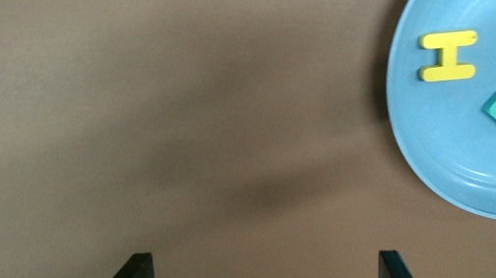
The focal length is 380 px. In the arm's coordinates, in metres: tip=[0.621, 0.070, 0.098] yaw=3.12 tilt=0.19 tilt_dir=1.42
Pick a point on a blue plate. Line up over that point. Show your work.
Blue plate: pixel (448, 177)
Going straight down, the gripper lands at: (278, 160)
Error right in the picture ~ 0.112 m
Error up in the picture ~ -0.007 m
Picture right, in the arm's axes = (cos(yaw), sin(yaw)) = (cos(3.12), sin(3.12)) = (-1.000, 0.022)
Picture up, in the arm's axes = (-sin(yaw), cos(yaw)) = (-0.022, -1.000)
Move = error right * picture right + error up * picture up = 0.112 * (-1.000, 0.022) + (-0.007) * (-0.022, -1.000) = (-0.112, 0.009) m
Target = tip + move = (0.621, 0.070) + (-0.112, 0.009) = (0.509, 0.079) m
Length of the move = sqrt((-0.112)**2 + 0.009**2) = 0.112 m
Already lined up (within 0.02 m)? 0.112 >= 0.02, so no
